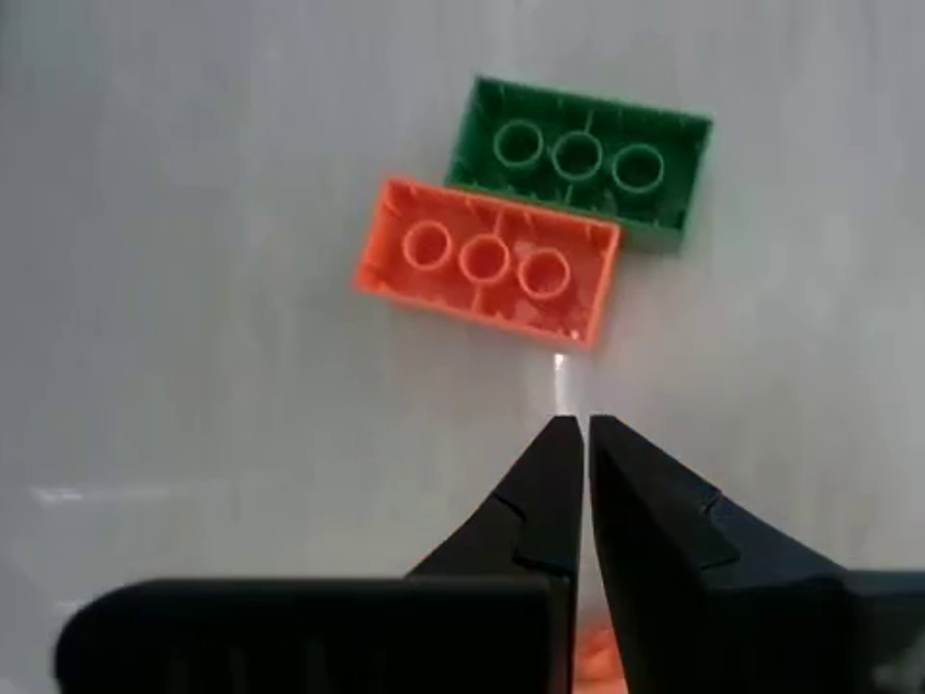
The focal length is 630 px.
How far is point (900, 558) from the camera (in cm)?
15.8
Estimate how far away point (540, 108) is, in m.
0.166
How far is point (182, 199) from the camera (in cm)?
20.3
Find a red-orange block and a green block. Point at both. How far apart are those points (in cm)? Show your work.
Red-orange block: at (494, 261), depth ≈ 16.5 cm
Green block: at (598, 157), depth ≈ 16.3 cm
Gap across the image ≈ 3.8 cm
Depth gap = 16.5 - 16.3 = 0.2 cm
Total distance = sqrt(gap across the image^2 + depth gap^2) = sqrt(3.8^2 + 0.2^2) = 3.8 cm
